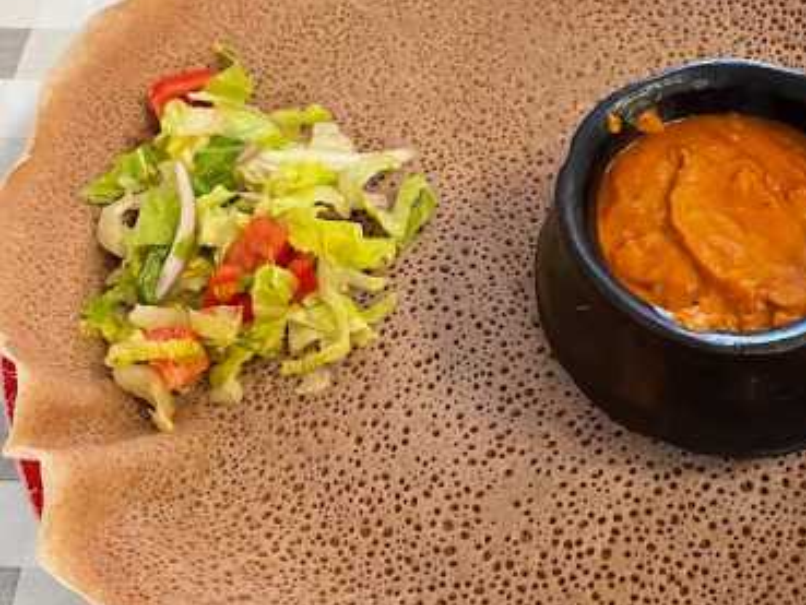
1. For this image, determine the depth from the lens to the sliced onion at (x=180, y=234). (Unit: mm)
664 millimeters.
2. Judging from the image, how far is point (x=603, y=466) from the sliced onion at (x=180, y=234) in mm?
161 millimeters.
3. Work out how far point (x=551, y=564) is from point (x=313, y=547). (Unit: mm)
76 millimeters.
